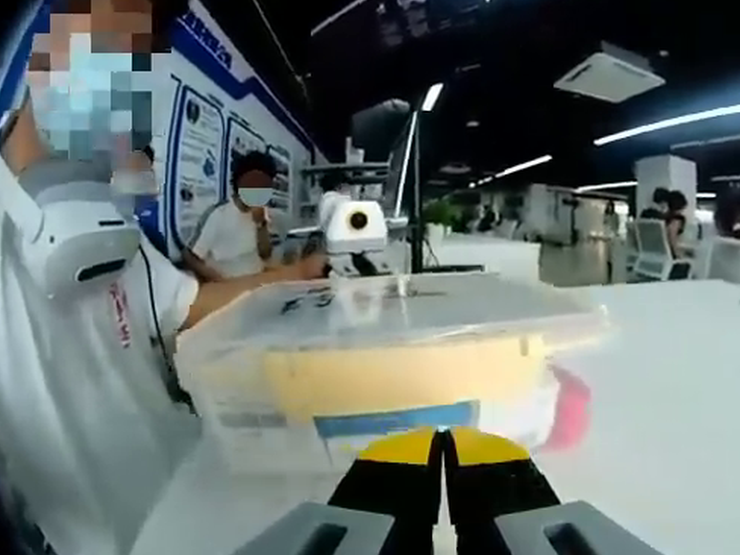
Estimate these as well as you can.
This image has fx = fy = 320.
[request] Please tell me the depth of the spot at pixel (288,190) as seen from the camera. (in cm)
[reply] 411.5 cm
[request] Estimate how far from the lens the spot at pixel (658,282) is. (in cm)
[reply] 62.0 cm
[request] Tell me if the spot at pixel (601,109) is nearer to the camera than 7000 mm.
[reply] Yes
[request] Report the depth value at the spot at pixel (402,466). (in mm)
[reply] 83 mm
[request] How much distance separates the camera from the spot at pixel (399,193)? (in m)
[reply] 0.708 m
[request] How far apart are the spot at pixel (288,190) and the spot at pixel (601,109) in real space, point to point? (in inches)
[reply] 171.9 in
